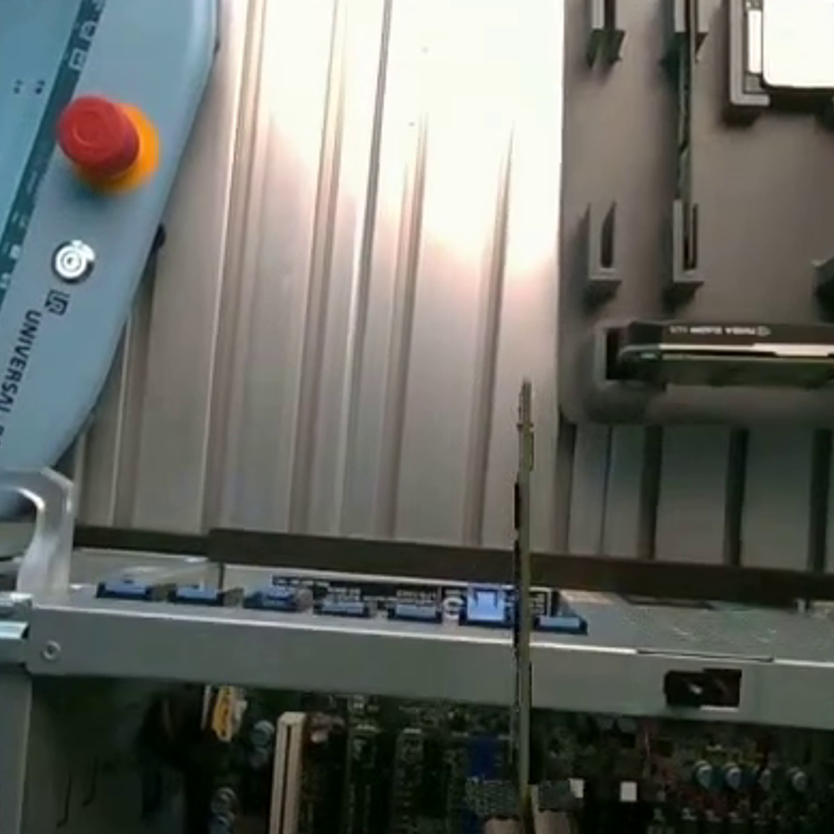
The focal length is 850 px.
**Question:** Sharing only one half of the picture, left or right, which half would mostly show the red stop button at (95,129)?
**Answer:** Left

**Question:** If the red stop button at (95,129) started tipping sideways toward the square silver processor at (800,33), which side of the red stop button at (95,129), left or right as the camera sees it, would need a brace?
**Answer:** Right

